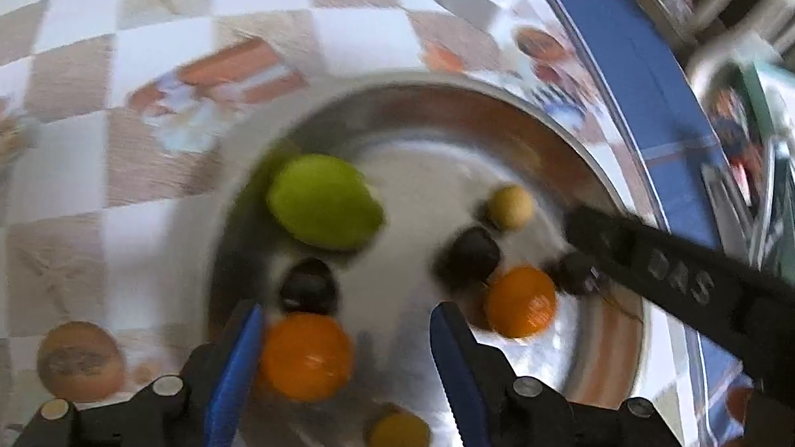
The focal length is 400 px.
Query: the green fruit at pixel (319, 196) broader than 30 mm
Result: Yep
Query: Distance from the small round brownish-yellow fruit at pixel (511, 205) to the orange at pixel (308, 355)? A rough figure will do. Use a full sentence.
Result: The real-world distance between the orange at pixel (308, 355) and the small round brownish-yellow fruit at pixel (511, 205) is approximately 127 mm.
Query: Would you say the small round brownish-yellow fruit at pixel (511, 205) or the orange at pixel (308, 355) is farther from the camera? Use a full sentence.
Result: Measured from the camera, the farther of the small round brownish-yellow fruit at pixel (511, 205) and the orange at pixel (308, 355) is the small round brownish-yellow fruit.
